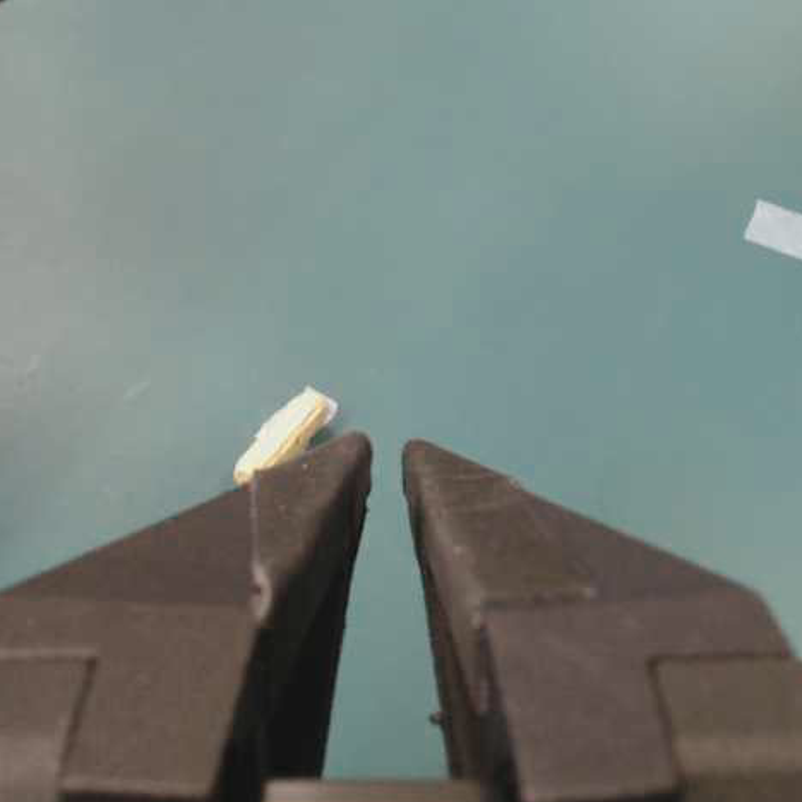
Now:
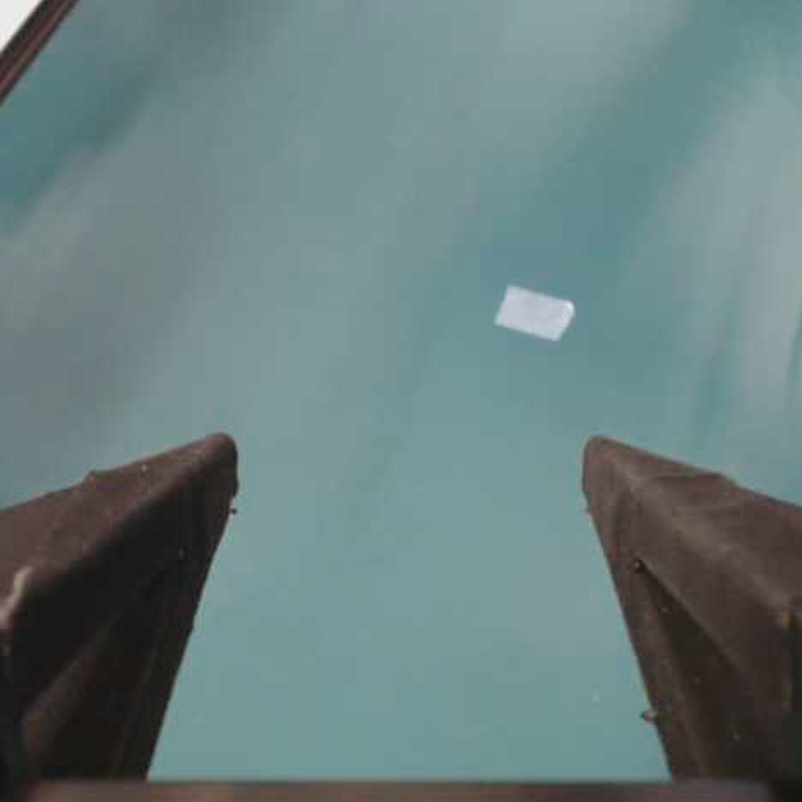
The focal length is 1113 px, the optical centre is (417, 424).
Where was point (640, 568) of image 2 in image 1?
on the gripper
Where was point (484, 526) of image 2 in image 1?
[749, 496]
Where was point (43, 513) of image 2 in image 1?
on the gripper
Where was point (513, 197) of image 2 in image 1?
[746, 116]
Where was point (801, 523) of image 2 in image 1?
on the gripper
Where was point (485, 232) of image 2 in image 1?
[715, 147]
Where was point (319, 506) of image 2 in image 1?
[501, 440]
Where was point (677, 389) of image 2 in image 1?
out of view
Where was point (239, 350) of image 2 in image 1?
[386, 235]
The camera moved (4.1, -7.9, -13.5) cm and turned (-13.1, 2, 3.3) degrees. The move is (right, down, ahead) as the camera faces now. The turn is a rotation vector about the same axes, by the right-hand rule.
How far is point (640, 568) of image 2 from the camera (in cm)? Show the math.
Match in image 1: it moves with the camera, so can't triangulate
Estimated depth: about 13.3 cm
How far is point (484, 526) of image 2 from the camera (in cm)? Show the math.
Match in image 1: (749, 496)
Lens distortion: small
Corrected for the turn = (749, 496) rotated by (13.1, -2, -3.3) degrees = (707, 222)
Parallax in y = 222 - 526 = -304 px
Pixels from centre = 222 - 424 = -202 px
Depth = (focal length * move down - pixels from centre * move ahead) / parallax = (1113 * (-7.9) - (-202) * (-13.5)) / (-304) = (-8792.7 - 2727) / (-304) = -11519.7 / (-304) = 37.9 cm
